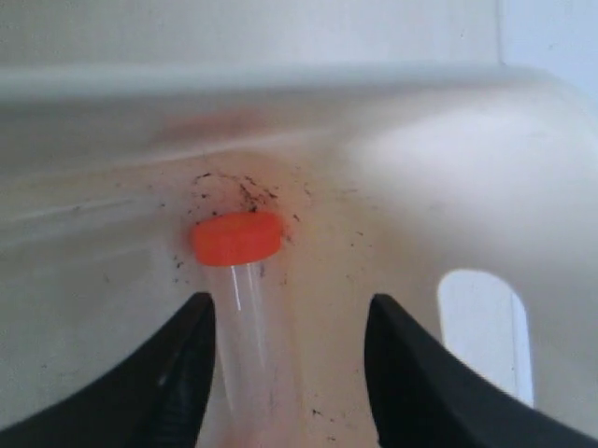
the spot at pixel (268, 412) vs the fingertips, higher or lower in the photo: lower
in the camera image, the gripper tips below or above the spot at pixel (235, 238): below
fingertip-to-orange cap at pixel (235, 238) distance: 61 millimetres
